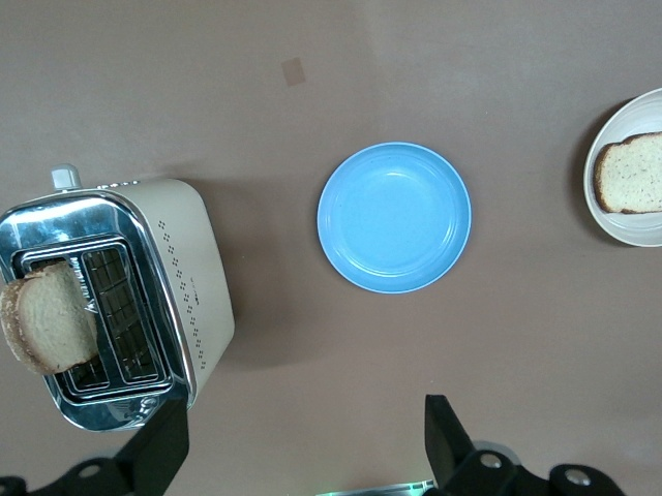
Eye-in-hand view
vertical gripper-frame offset to the toaster?
A: down: 5.5 cm B: up: 5.5 cm
-> B
How much lateral travel brings the tool tip in line with the blue plate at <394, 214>?
A: right: 9.0 cm B: left: 9.0 cm
-> A
Sideways distance, fingertips to the bread at <49, 328>?
A: right: 25.4 cm B: left: 25.4 cm
-> B
Operator check: the toaster left or right of TCP?
A: left B: right
-> A
Determine the axial distance between the fingertips and the bread at <49, 328>.
A: 5.7 cm B: 10.7 cm C: 20.1 cm D: 3.1 cm
-> C
